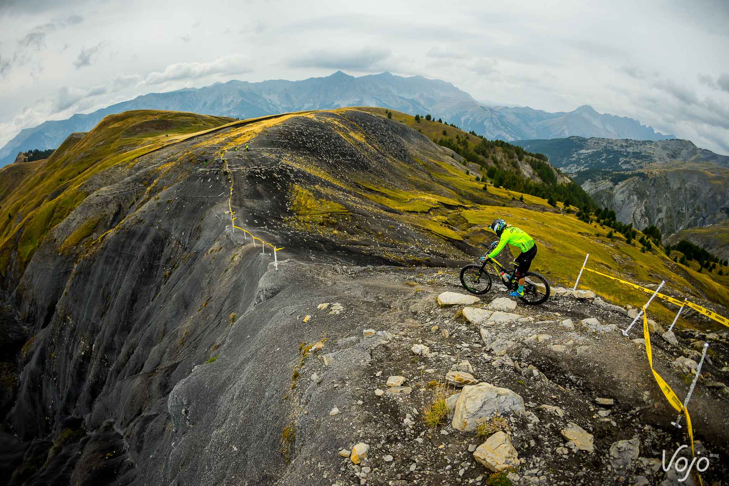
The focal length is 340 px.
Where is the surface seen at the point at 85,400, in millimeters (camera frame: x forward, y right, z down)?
(36062, -30011, 16968)

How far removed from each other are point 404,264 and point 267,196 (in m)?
18.3

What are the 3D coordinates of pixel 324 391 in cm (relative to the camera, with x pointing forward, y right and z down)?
(1103, -132, 487)

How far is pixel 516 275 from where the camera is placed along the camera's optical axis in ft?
50.6

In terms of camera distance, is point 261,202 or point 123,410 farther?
point 261,202

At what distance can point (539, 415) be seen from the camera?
29.2 ft

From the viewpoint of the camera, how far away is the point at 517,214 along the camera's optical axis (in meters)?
74.3

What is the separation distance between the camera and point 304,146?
59875 mm

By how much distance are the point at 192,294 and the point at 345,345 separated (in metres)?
20.2

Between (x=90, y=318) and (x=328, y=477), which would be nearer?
(x=328, y=477)

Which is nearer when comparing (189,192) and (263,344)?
(263,344)

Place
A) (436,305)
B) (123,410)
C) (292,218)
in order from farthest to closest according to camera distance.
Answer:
(292,218) → (123,410) → (436,305)

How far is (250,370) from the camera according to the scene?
1488cm

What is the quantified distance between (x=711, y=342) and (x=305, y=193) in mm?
37622

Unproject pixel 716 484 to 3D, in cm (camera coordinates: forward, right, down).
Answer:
(687, 721, 494)

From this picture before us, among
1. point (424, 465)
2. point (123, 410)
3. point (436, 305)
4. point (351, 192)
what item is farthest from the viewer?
point (351, 192)

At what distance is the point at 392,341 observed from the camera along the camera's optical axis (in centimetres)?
1310

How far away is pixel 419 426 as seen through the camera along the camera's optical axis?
29.8 feet

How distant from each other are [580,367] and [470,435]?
4.48 m

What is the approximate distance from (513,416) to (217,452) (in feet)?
35.4

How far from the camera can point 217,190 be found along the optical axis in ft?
133

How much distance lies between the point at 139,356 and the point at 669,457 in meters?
35.0

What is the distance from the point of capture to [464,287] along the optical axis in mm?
18234
